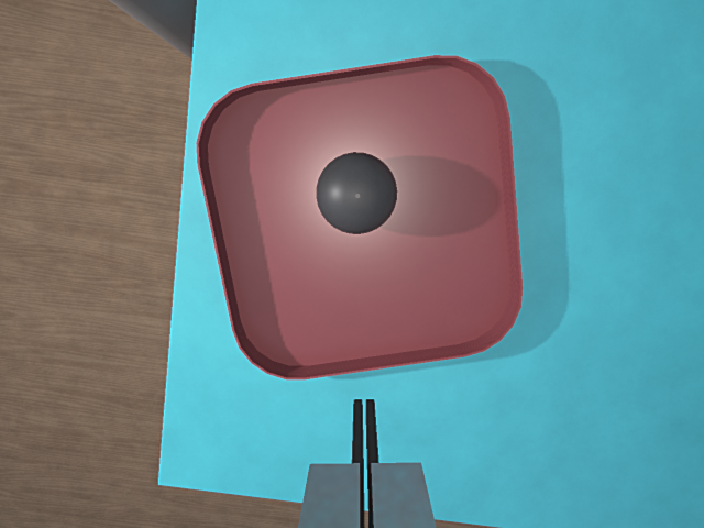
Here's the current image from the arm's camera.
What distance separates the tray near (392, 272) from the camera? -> about 45.3 cm
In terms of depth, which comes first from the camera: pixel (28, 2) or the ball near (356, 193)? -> the ball near (356, 193)
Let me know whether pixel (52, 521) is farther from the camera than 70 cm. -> yes
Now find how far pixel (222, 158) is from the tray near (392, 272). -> about 19.4 cm
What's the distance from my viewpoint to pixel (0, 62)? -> about 126.0 cm
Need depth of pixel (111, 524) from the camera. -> about 155.6 cm
